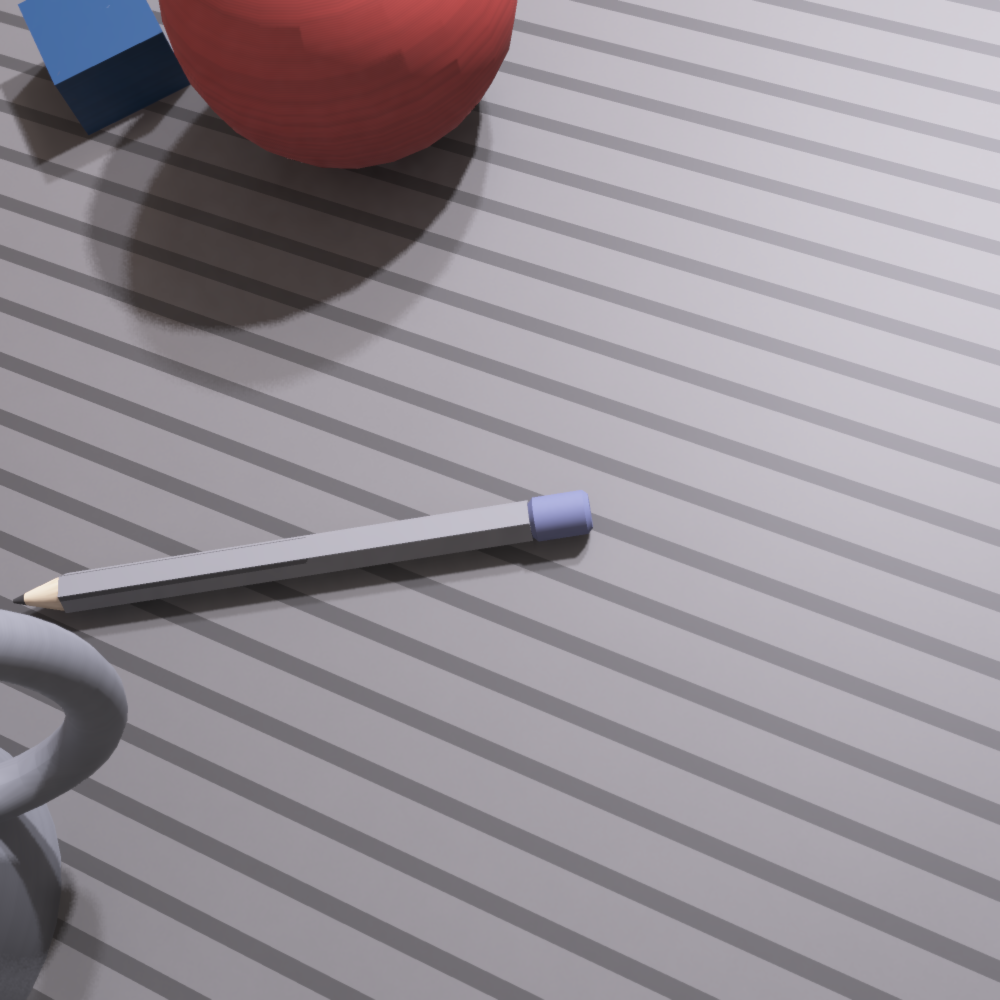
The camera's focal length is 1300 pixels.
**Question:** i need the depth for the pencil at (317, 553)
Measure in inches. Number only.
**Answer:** 10.1

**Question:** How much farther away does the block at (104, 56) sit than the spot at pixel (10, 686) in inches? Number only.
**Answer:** 1.6

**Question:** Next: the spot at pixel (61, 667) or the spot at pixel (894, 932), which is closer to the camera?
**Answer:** spot at pixel (61, 667)

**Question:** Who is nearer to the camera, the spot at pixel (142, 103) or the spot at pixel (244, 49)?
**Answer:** spot at pixel (244, 49)

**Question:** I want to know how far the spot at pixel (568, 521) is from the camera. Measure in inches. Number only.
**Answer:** 9.9

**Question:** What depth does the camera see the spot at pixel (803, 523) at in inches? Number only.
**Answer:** 10.0

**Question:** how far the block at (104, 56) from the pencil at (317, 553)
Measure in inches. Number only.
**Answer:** 5.3

